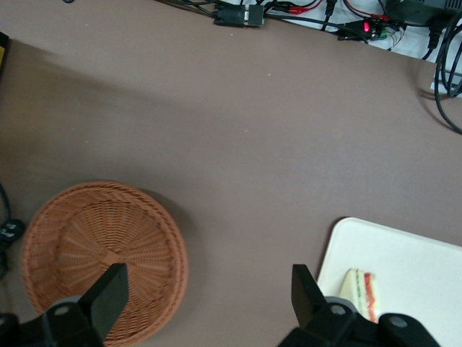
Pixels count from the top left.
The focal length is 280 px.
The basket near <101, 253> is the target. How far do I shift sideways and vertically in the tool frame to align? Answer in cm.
Left: 23.2cm / down: 14.8cm.
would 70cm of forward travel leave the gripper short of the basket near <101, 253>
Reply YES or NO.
NO.
